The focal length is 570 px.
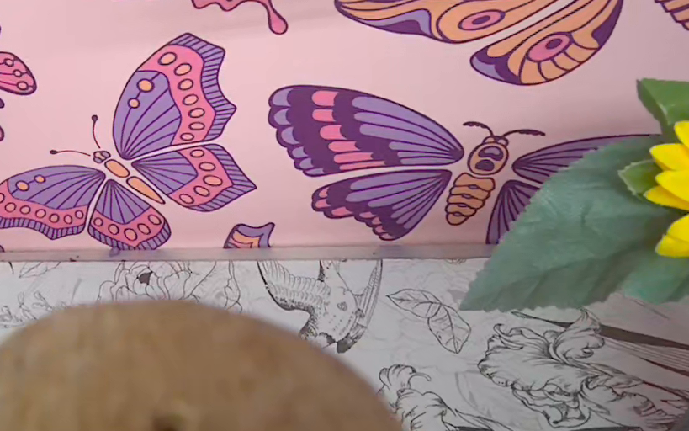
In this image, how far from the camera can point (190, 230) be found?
0.587 meters

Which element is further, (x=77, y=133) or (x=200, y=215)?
(x=200, y=215)

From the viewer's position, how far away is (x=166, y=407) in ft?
0.273

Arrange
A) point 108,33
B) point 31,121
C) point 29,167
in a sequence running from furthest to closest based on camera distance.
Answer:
1. point 29,167
2. point 31,121
3. point 108,33

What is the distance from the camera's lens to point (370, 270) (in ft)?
1.828

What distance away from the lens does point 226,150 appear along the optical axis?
529 millimetres

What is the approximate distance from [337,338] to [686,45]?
1.084ft

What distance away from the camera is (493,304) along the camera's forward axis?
295 millimetres

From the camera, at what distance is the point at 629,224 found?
273 mm

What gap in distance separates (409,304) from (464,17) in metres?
0.223

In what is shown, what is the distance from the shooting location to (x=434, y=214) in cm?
58.6

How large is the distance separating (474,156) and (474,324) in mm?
130

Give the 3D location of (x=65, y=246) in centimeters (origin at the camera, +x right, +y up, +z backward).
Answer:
(-30.8, -3.8, -59.5)

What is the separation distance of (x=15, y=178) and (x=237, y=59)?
27.7 centimetres

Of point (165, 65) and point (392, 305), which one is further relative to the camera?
point (392, 305)

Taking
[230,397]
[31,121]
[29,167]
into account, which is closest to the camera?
[230,397]

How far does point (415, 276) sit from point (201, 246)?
20.9cm

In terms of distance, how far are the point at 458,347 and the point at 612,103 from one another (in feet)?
0.712

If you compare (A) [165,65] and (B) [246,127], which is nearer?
(A) [165,65]

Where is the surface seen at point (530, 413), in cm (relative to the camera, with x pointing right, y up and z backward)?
(11.3, -11.8, -46.9)

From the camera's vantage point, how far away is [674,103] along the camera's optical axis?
10.53 inches

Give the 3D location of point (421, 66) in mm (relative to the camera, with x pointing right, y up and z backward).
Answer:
(59, 115, -490)

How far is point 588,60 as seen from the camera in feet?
1.634
